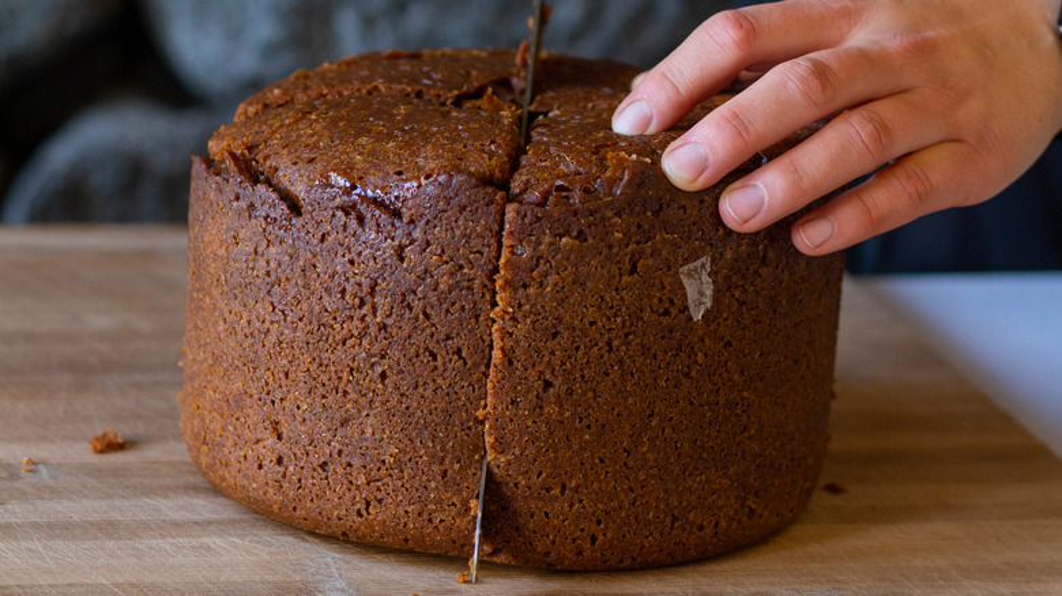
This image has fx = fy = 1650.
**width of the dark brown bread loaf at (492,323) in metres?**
0.202

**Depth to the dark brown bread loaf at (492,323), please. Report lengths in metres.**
0.489

